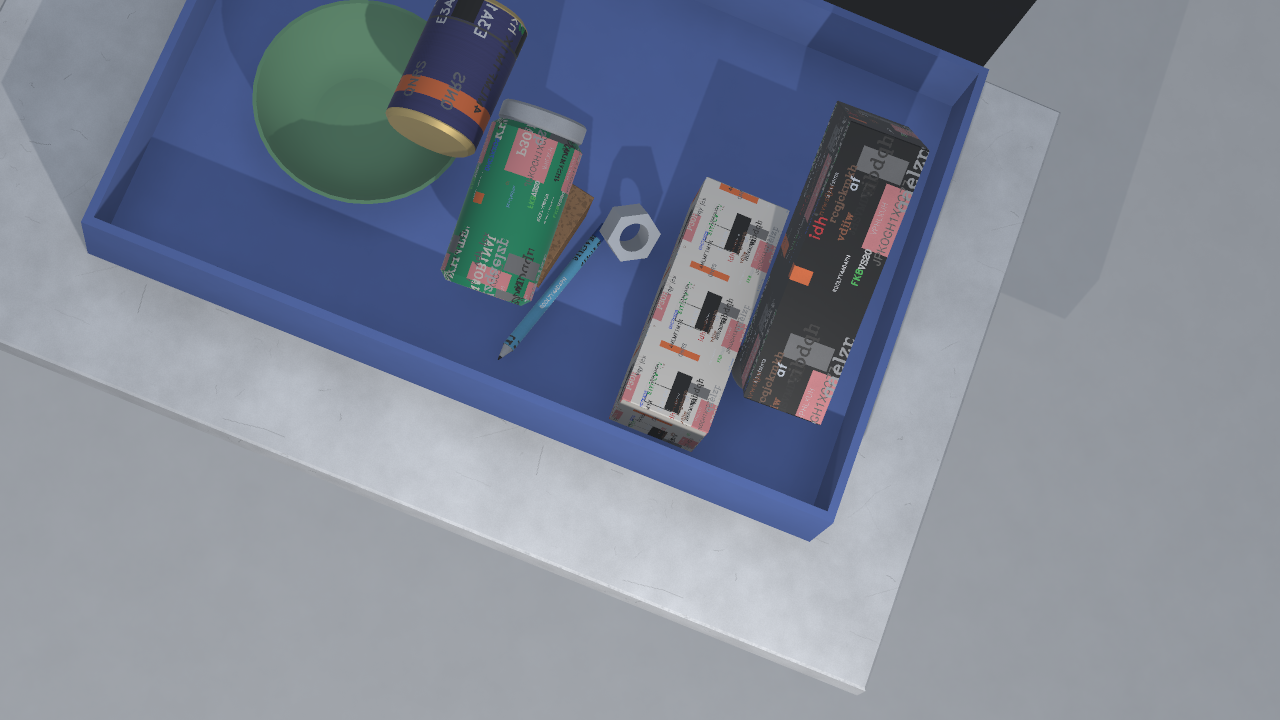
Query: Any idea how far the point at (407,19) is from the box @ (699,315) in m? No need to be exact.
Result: 0.3 m
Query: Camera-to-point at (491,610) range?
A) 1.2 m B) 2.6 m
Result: B
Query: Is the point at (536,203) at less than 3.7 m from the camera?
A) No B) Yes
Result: B
